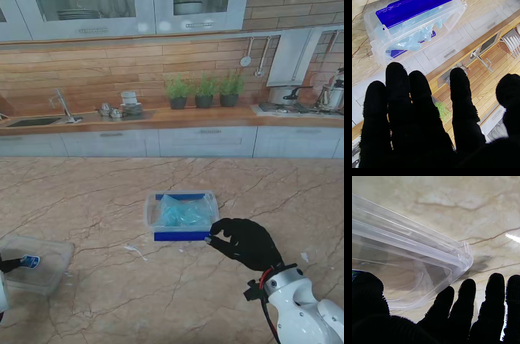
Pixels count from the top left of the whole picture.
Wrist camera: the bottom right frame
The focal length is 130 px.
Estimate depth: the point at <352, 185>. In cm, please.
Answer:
around 7.1 centimeters
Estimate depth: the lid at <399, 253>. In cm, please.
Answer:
around 11.6 centimeters
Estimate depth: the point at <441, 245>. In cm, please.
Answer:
around 11.5 centimeters
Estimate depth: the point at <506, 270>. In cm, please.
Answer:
around 17.0 centimeters
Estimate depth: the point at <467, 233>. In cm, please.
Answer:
around 10.6 centimeters
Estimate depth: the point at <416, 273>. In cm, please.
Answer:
around 14.2 centimeters
